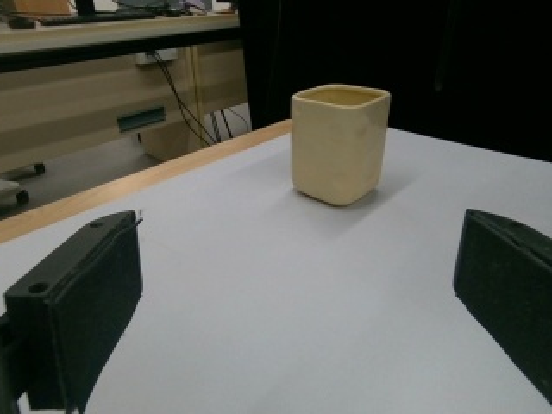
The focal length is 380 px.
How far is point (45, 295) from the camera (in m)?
0.06
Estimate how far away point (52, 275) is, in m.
0.07
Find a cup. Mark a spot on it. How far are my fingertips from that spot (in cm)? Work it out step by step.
Where the fingertips would meet: at (289, 231), depth ~ 11.4 cm
Cup: at (338, 144), depth ~ 36.1 cm
Ahead = object depth - fingertip depth = 36.1 - 11.4 = 24.7 cm
Right of the fingertips ~ 6.9 cm
Down from the fingertips ~ -6.8 cm
Distance = sqrt(ahead**2 + right**2 + down**2) = sqrt(24.7**2 + 6.9**2 + (-6.8)**2) = 26.5 cm
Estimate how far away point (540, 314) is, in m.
0.07
